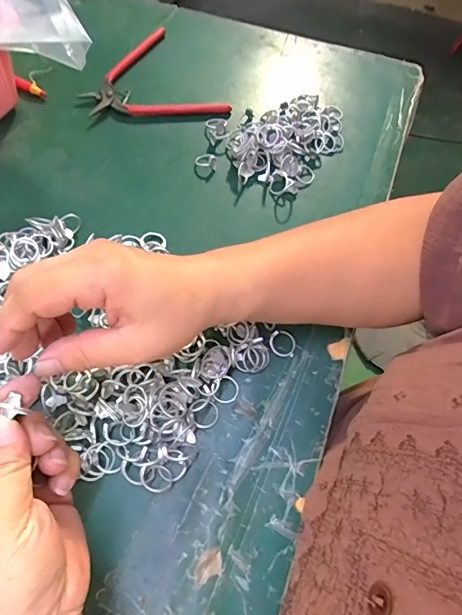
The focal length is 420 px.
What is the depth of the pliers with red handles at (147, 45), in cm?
42.4
